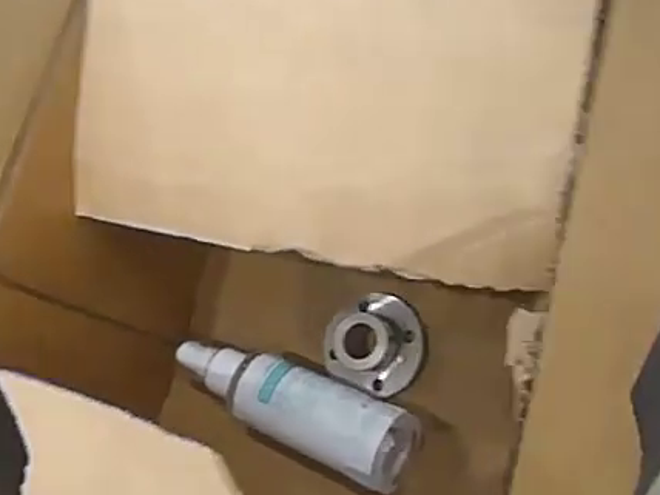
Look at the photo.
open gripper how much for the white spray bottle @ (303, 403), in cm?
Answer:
4 cm
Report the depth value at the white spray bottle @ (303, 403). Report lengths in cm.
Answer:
36 cm
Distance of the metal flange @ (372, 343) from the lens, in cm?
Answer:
38 cm
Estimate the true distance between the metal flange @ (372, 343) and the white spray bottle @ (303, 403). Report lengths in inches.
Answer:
2 in
